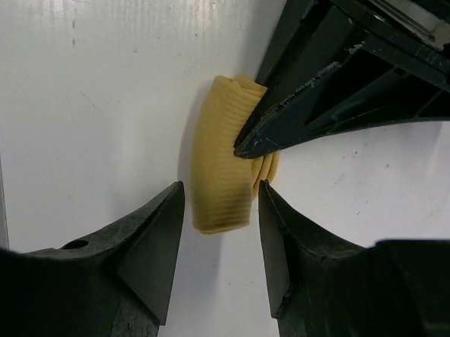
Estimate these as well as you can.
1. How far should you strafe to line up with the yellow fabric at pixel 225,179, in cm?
right by 0.3 centimeters
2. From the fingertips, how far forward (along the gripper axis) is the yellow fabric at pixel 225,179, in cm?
0.7 centimeters
